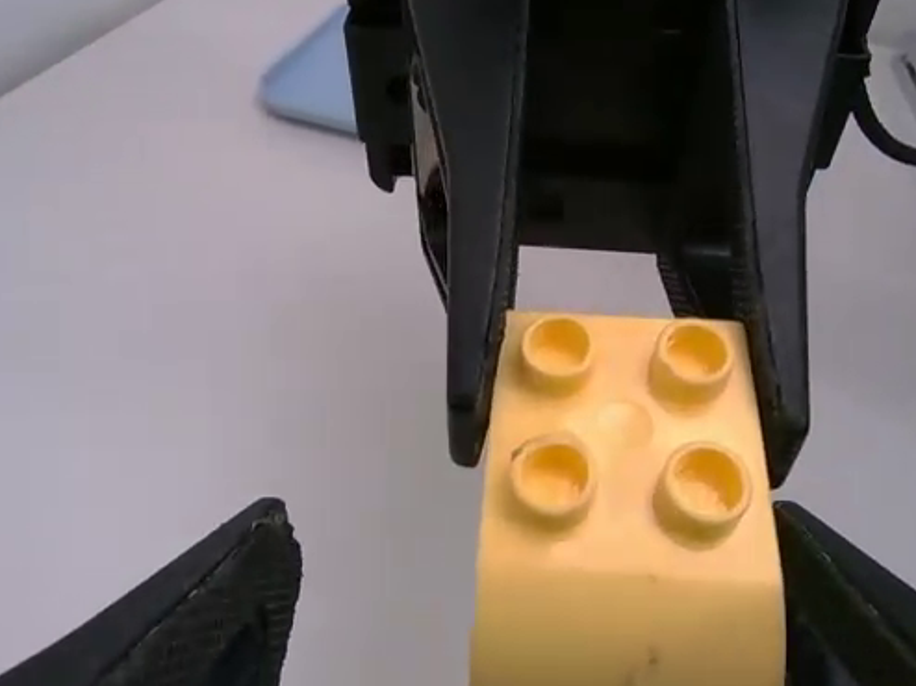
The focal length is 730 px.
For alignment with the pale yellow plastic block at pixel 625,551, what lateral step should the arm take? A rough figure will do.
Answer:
1 cm to the right
